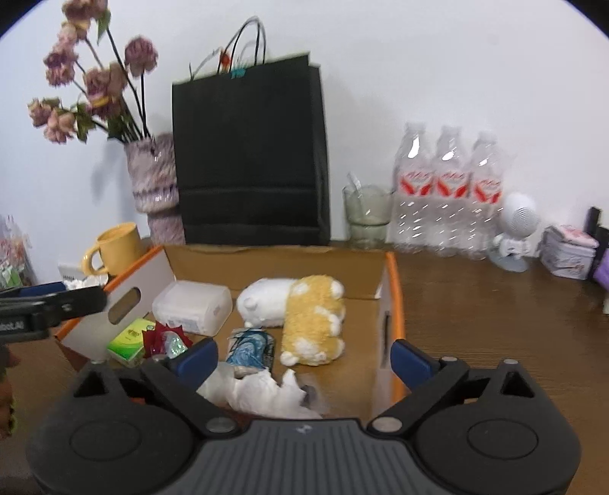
Prompt: For this image, determine the depth of the blue packet at 249,348. Use centimeters. Digits only.
Response: 26.6

Prompt: Who's closer to the camera, the point at 379,261 or the point at 314,377?
Response: point at 314,377

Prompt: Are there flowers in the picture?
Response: Yes, there are pinkish flowers in a vase on the left.

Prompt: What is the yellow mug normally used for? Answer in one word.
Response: Drinking

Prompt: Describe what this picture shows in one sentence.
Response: A robot gripper is in front of an open cardboard box holding soft toys, packets and a plastic container, with a black paper bag, a vase of flowers, a mug, a glass and water bottles behind it on a wooden table.

